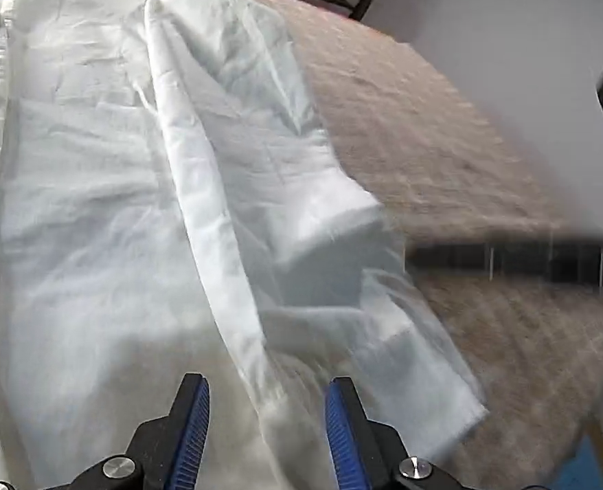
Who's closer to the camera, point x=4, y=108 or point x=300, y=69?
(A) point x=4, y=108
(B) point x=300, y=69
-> A
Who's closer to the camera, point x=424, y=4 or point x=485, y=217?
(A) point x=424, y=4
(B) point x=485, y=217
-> B
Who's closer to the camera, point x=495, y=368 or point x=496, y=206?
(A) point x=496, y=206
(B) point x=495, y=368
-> B
